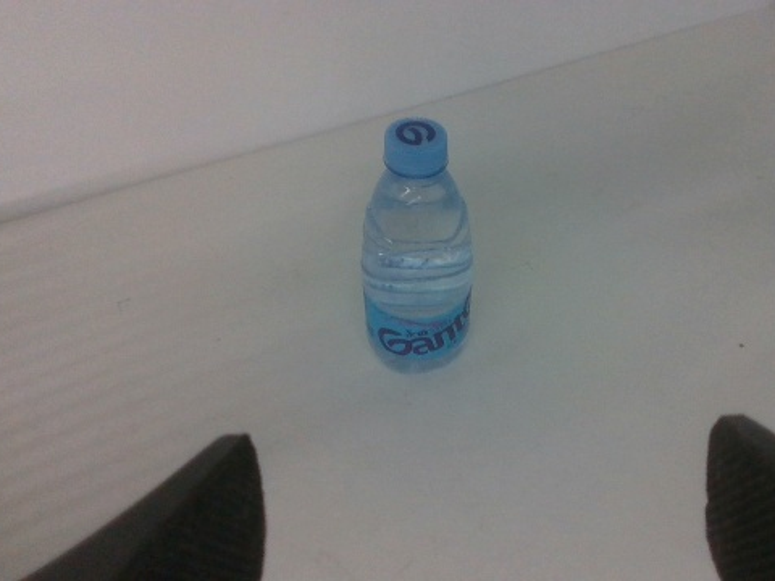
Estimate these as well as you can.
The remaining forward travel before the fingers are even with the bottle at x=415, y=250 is 10.7 in.
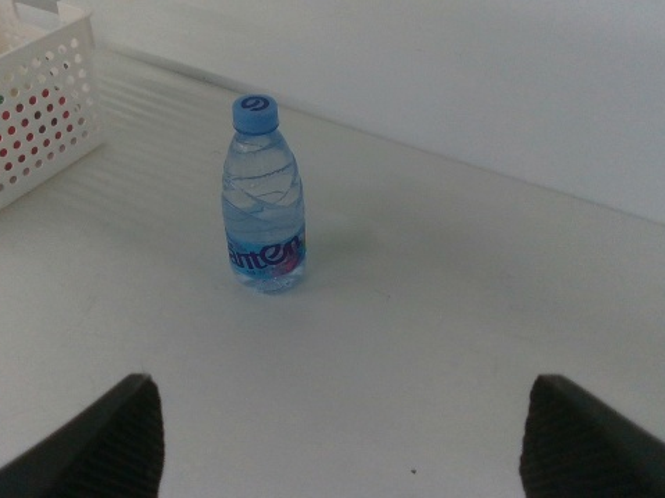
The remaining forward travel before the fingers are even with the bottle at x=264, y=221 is 13.7 in.
